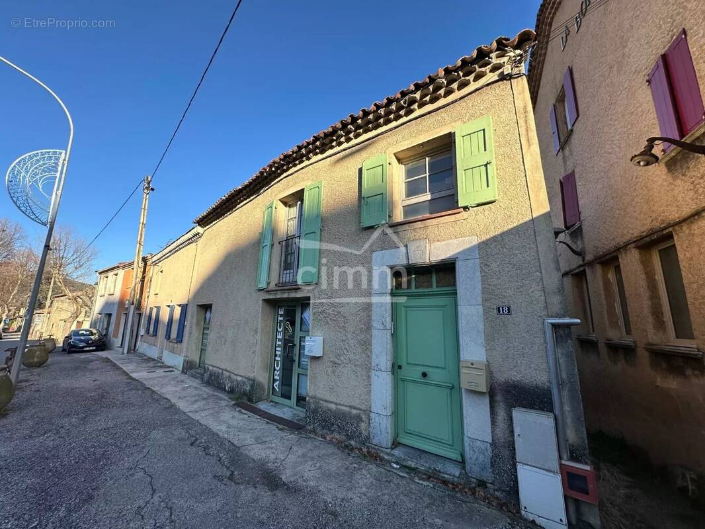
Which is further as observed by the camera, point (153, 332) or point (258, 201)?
point (153, 332)

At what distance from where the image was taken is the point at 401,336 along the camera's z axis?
372cm

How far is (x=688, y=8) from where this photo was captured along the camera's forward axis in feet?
10.6

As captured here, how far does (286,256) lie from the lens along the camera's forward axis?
5863 millimetres

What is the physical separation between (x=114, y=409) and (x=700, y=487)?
332 inches

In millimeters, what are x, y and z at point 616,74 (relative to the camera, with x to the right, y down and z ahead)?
(4251, -3067, 4465)

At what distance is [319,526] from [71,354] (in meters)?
18.6

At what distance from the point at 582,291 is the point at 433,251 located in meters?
4.57

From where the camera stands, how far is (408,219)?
3.85m

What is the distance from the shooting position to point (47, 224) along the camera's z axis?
263 inches

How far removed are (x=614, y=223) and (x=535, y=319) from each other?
3323 millimetres

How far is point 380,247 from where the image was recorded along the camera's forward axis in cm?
402

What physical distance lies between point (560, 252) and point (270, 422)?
742 centimetres

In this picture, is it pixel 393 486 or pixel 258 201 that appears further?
pixel 258 201

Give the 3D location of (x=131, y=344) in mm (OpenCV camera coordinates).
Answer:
(-11374, 4110, 14273)

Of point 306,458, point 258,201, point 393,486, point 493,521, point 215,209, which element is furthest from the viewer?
point 215,209

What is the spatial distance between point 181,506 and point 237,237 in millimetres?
5830

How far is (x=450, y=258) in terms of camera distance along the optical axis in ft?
11.1

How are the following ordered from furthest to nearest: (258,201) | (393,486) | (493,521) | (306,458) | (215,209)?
(215,209)
(258,201)
(306,458)
(393,486)
(493,521)

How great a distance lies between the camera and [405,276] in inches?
153

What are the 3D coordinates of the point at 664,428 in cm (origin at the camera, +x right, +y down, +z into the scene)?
(397, 208, 353)

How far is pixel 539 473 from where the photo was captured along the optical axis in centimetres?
245
